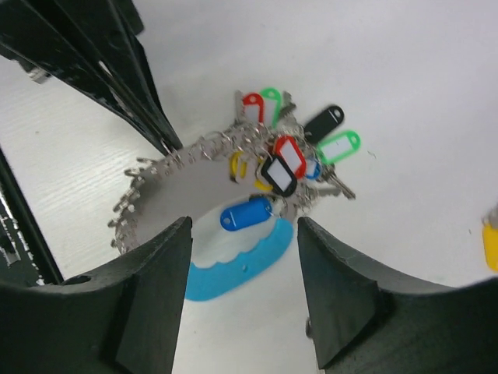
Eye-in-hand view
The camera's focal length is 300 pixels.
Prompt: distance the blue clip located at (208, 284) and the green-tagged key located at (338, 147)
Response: It comes to 17.5 cm.

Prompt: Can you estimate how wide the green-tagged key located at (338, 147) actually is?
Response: It measures about 2.3 cm.

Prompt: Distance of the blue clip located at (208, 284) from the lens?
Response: It's 26.4 cm away.

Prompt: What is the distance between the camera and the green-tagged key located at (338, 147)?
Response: I'd estimate 29.3 cm.

